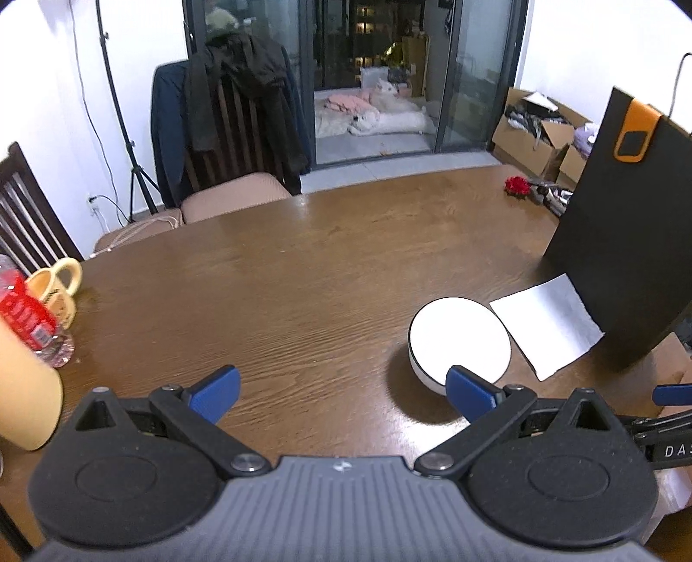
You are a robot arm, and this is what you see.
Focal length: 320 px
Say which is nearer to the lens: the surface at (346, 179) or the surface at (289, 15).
surface at (289, 15)

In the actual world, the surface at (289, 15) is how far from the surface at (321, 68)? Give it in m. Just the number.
2.02

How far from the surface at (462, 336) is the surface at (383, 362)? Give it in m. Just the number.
0.09

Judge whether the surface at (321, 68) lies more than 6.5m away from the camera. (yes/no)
No

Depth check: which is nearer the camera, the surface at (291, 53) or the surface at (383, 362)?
surface at (383, 362)

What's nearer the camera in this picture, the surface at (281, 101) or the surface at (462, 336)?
surface at (462, 336)

